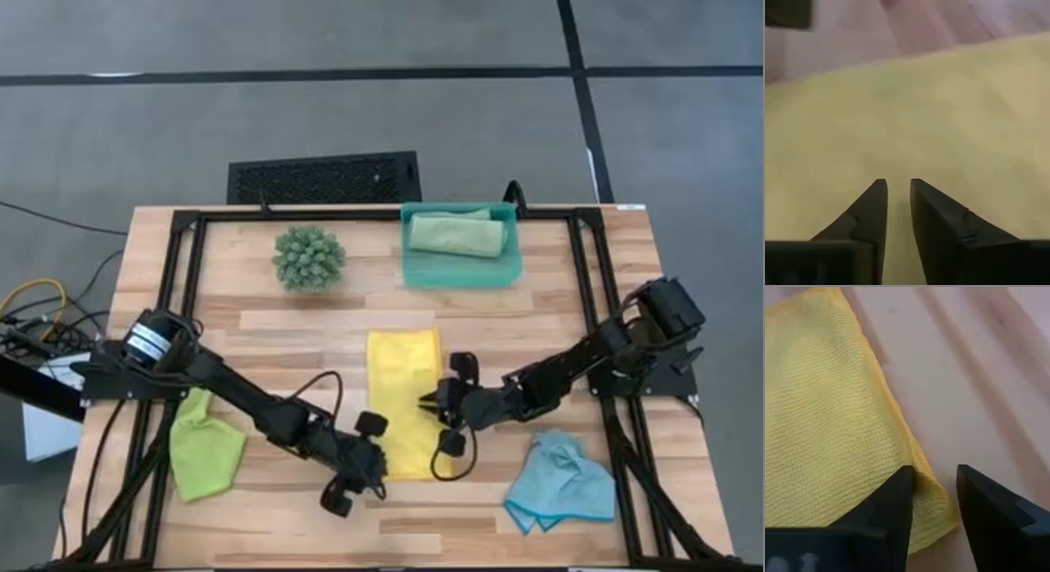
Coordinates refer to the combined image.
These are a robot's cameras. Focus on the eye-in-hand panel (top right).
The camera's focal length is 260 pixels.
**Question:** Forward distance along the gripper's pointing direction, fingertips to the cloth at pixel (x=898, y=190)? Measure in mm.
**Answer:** 19 millimeters.

